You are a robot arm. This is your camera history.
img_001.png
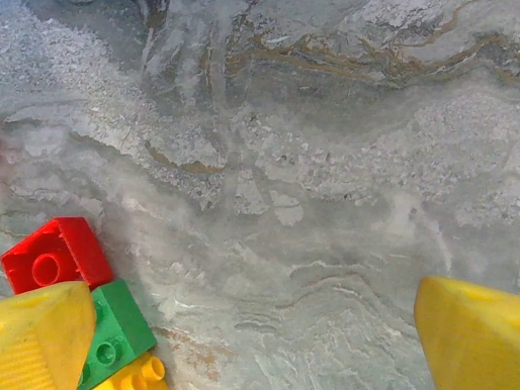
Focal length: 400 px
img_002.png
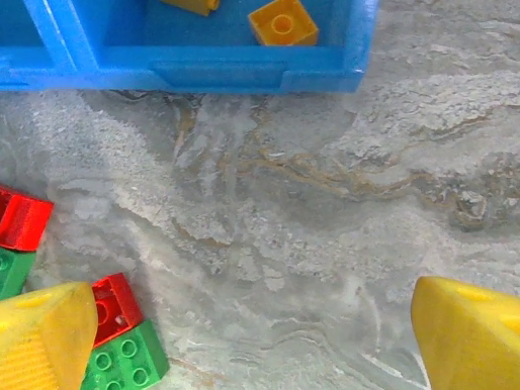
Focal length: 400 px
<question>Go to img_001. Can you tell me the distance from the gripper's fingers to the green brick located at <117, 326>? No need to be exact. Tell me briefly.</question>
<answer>Around 3 inches, I'd say.</answer>
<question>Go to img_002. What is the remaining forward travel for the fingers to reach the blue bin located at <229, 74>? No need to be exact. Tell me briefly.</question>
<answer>About 6 inches.</answer>
